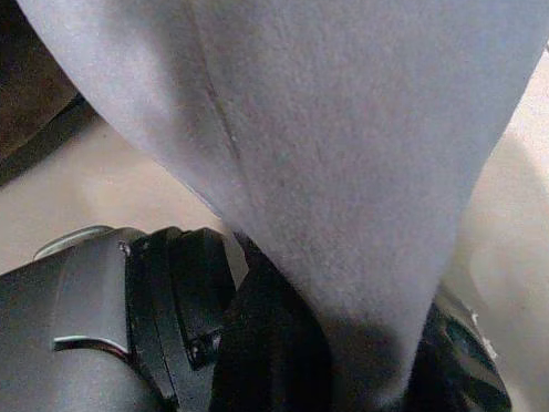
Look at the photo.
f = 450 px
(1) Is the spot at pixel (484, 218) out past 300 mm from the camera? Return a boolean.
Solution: true
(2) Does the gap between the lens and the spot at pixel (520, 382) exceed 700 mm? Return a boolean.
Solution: false
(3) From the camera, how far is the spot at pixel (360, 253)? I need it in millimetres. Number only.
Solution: 59
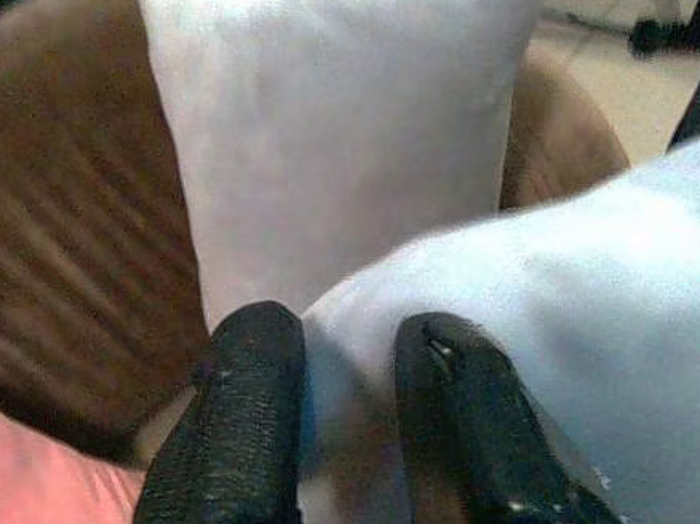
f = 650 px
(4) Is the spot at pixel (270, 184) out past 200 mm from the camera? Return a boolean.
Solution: true
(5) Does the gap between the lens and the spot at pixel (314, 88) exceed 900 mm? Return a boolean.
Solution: false
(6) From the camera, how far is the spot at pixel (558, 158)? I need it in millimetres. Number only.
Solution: 497
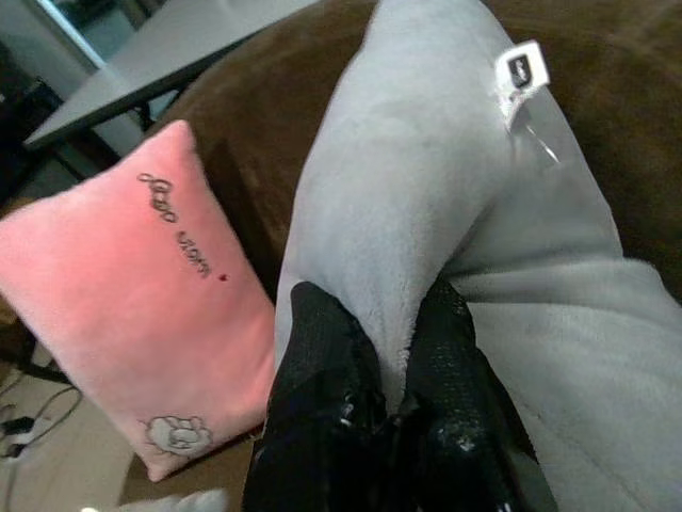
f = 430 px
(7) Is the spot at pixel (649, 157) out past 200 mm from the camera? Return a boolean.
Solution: true
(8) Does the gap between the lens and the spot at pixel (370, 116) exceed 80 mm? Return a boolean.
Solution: true
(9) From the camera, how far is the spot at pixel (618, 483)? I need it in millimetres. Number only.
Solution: 74
